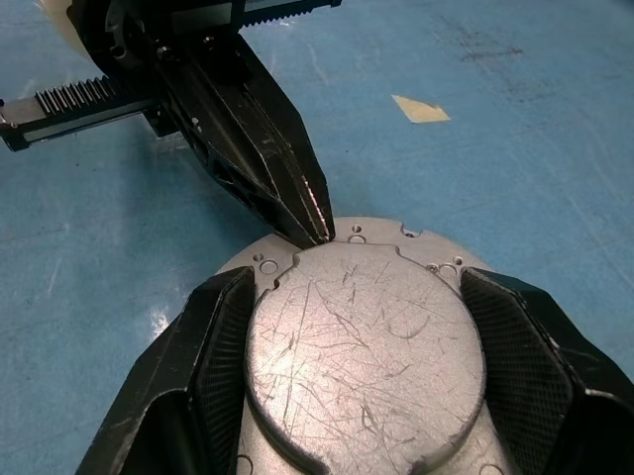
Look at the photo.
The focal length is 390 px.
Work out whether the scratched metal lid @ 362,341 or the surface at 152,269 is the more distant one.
the surface at 152,269
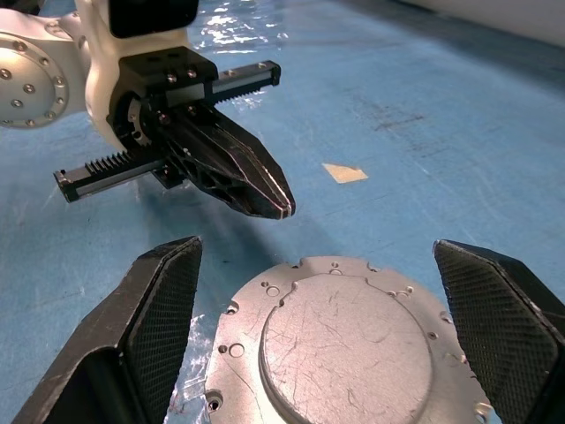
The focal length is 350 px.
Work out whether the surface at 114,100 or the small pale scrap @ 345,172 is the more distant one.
the small pale scrap @ 345,172
